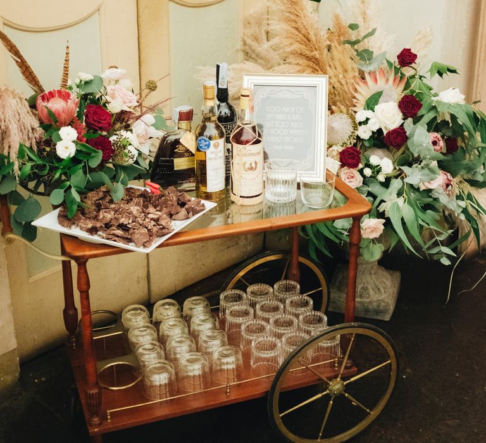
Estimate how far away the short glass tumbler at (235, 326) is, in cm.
197.9
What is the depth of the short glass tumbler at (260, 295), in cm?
208.6
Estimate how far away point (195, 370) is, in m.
1.781
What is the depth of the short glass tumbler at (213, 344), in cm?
187.9
